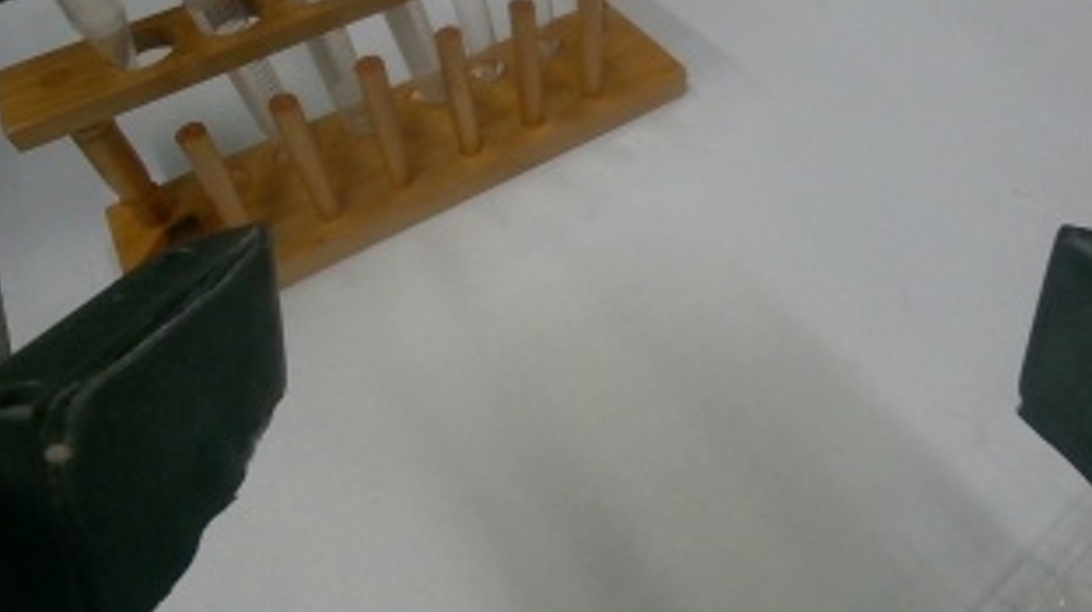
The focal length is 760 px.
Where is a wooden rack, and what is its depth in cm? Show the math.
Pixel: (341, 187)
Edges: (319, 0), (402, 230)
Size in pixels = √((402 − 319)² + (230 − 0)²) = 245 px
Actual size ≈ 9.1 cm
Distance from the camera = focal length × actual size / size in pixels = 760 × 9.1 / 245 = 28.2 cm
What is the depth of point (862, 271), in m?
0.280
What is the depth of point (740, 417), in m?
0.245
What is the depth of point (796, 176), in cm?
31.3
